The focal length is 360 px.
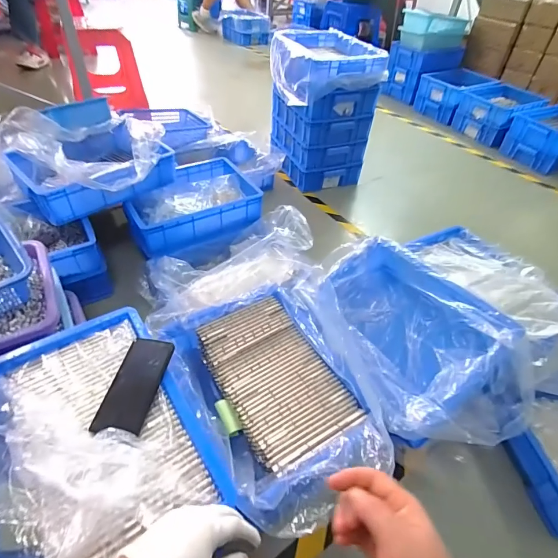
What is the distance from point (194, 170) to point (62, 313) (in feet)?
2.349

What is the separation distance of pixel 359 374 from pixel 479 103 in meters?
2.075

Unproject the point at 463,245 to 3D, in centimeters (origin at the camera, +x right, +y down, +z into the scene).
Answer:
(54.8, -9.9, 106.6)

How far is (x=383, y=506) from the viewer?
27.2cm

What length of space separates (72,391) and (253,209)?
78.0cm

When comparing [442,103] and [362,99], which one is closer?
[362,99]

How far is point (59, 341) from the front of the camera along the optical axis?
64.2 cm

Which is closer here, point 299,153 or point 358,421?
point 358,421

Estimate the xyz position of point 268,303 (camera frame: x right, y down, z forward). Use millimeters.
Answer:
(-25, 60, 872)

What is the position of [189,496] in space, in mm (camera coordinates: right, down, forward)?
(-119, 290, 479)

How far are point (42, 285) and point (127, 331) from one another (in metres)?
0.261

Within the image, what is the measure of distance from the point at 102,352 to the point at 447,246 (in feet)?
3.075

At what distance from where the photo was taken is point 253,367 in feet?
2.525

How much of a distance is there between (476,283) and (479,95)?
5.722 ft

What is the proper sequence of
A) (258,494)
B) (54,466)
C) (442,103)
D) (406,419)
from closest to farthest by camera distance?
(54,466) → (258,494) → (406,419) → (442,103)

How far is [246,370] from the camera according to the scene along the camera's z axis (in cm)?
76.4

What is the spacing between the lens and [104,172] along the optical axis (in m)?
0.965

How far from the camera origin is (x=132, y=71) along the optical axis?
1798 mm

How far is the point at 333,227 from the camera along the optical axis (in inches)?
55.68

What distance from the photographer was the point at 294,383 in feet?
2.453

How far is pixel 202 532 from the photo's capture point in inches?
13.07

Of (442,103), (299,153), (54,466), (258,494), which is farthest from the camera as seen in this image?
(442,103)
